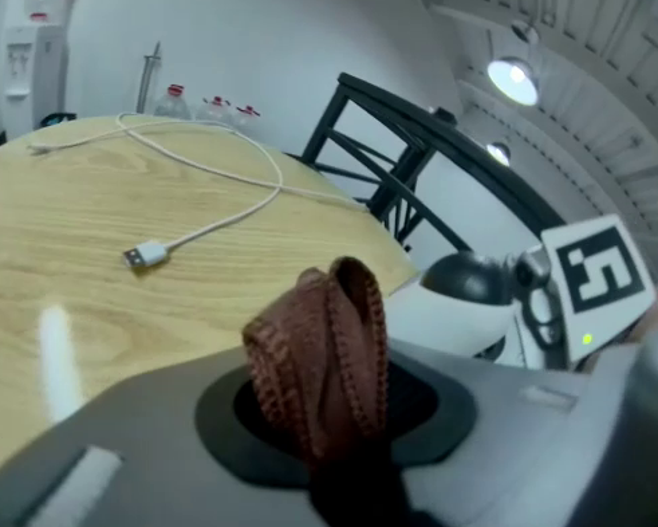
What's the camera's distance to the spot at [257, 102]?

about 1335 millimetres

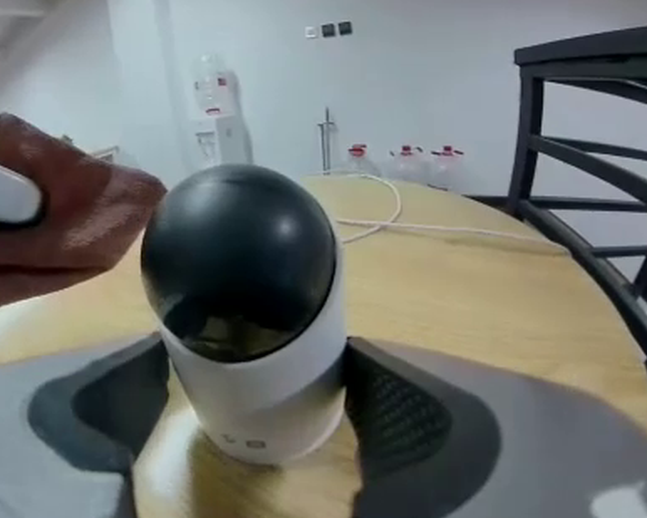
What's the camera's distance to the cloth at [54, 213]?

about 80 millimetres

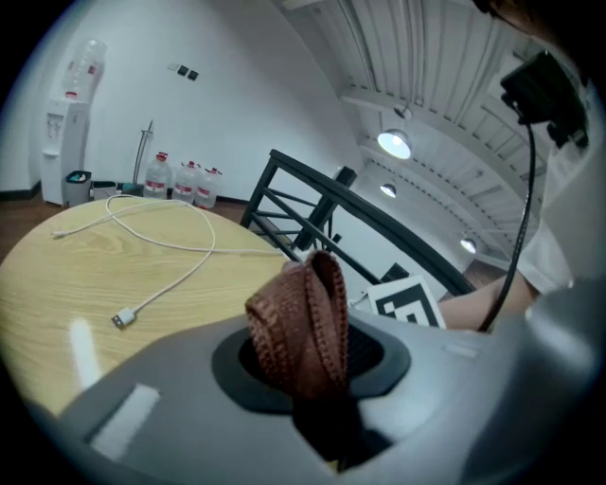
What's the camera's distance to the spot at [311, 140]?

about 2220 millimetres

